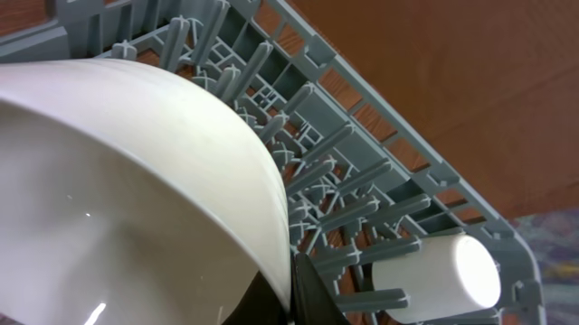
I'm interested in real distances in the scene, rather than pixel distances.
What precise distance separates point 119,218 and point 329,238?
22.6 centimetres

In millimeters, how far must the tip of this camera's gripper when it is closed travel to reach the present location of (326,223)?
198

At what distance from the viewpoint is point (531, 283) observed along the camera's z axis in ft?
0.997

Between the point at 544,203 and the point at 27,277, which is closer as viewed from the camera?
the point at 27,277

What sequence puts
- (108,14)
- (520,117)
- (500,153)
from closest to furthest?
(108,14) < (520,117) < (500,153)

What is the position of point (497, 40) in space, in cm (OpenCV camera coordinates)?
(27.5, -15.9, 38.0)

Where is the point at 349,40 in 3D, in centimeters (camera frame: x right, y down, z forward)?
(10.3, -19.9, 48.0)

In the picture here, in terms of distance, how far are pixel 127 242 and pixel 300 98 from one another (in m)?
0.189

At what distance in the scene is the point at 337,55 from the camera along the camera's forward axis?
29.0 centimetres

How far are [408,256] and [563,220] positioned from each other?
409mm

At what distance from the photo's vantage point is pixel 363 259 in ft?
0.975

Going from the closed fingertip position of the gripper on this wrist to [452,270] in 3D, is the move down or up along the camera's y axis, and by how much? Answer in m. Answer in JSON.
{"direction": "down", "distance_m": 0.049}

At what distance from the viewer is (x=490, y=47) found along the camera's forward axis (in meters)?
0.388

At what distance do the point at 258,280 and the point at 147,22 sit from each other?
0.291m

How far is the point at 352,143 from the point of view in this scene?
13.22 inches

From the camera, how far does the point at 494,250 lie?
33.7 centimetres

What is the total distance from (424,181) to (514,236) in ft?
0.376

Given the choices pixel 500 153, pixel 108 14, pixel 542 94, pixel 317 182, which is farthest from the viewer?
pixel 500 153

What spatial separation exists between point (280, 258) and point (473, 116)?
0.481m

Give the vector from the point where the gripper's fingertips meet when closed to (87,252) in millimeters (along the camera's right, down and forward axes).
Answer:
(-83, 3, 26)

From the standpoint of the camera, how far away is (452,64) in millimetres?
422

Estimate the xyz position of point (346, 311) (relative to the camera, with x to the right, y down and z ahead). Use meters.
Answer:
(0.054, 0.138, 0.267)

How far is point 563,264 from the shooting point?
1.716 ft

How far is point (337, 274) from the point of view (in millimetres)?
279

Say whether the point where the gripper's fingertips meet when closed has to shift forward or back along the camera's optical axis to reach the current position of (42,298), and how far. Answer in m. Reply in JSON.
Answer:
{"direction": "forward", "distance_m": 0.019}

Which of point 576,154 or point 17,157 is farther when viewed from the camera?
point 576,154
